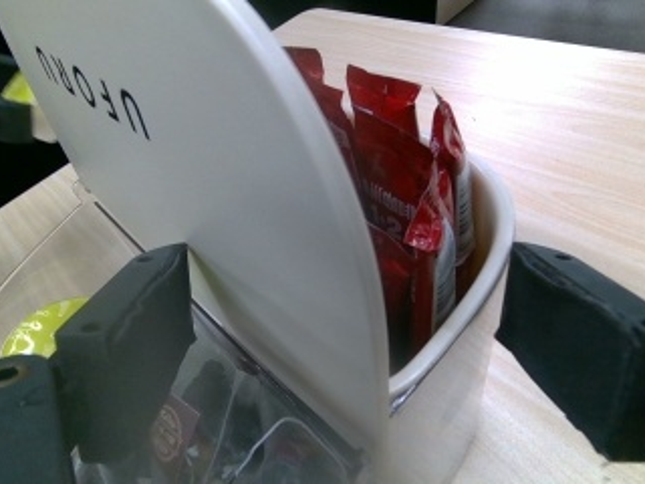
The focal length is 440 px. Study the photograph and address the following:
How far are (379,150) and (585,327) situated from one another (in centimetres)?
6.2

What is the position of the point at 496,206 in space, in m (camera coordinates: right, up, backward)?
(0.043, 0.009, -0.109)

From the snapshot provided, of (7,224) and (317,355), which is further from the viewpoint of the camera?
(7,224)

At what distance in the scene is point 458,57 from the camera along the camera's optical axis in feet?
1.377

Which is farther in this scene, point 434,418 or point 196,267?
point 434,418

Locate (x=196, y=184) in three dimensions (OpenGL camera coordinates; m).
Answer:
(-0.019, 0.009, -0.066)

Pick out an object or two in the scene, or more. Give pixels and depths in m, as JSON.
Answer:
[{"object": "raised white lid", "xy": [216, 182], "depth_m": 0.060}]

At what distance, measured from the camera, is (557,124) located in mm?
328

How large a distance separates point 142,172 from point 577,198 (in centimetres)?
27.5

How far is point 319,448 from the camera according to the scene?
0.110m

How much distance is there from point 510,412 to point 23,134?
290 millimetres

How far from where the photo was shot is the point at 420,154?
10.0 centimetres

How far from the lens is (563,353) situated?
0.079m

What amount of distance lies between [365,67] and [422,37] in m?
0.073

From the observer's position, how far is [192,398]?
0.122 meters

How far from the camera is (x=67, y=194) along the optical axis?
418 millimetres

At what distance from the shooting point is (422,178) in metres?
0.104

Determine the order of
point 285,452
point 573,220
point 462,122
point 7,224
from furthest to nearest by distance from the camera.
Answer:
point 7,224, point 462,122, point 573,220, point 285,452
